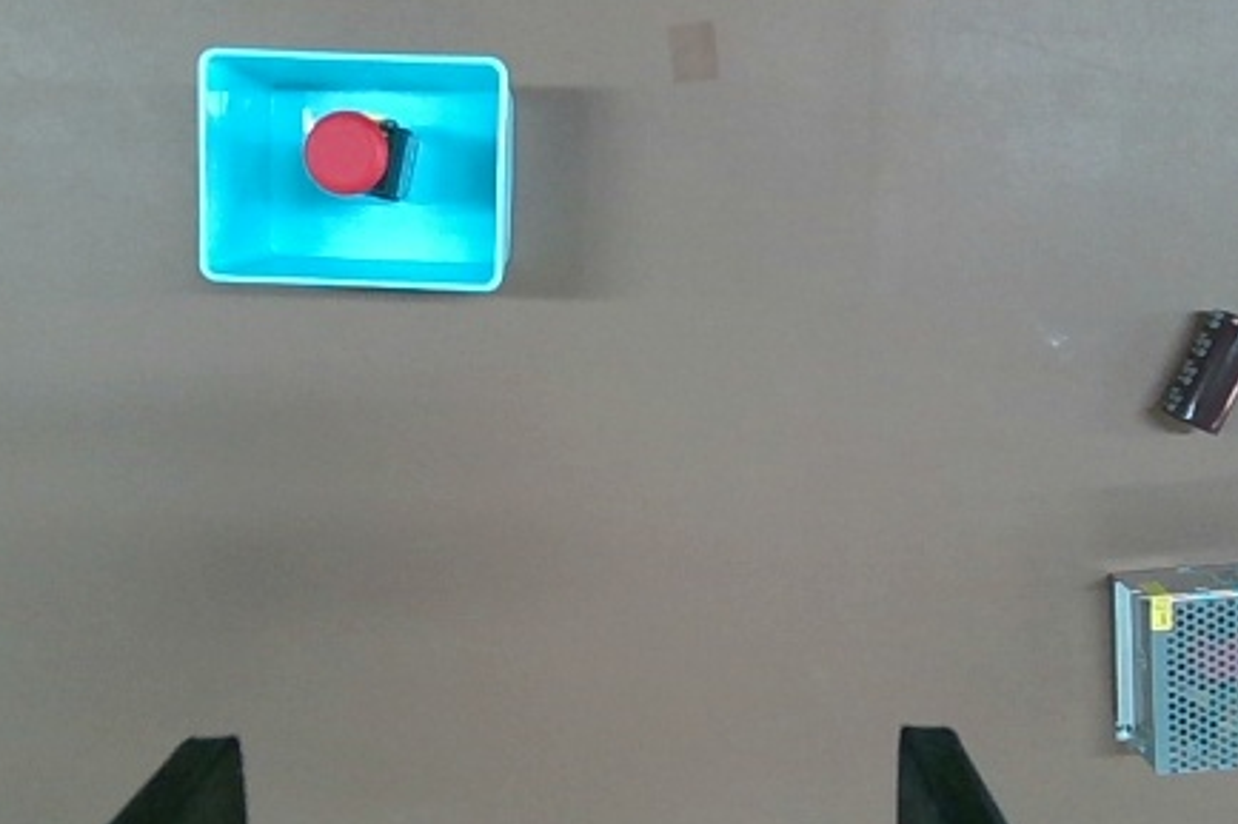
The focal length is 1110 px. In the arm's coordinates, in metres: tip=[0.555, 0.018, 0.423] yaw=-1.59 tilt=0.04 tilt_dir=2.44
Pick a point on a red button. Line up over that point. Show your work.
Red button: pixel (346, 155)
Where the gripper would land: (652, 357)
Offset right in the image ≈ -0.135 m
Offset up in the image ≈ 0.106 m
Image right, in the arm's axes = (cos(yaw), sin(yaw)) = (cos(-1.59), sin(-1.59)) = (-0.019, -1.000)
Image up, in the arm's axes = (-sin(yaw), cos(yaw)) = (1.000, -0.019)
Move = offset right × image right + offset up × image up = -0.135 × (-0.019, -1.000) + 0.106 × (1.000, -0.019) = (0.109, 0.133) m
Goal = tip + move = (0.555, 0.018) + (0.109, 0.133) = (0.664, 0.151) m
Length of the move = √(0.109² + 0.133²) = 0.172 m
Already lined up (within 0.02 m)? 0.172 ≥ 0.02, so no
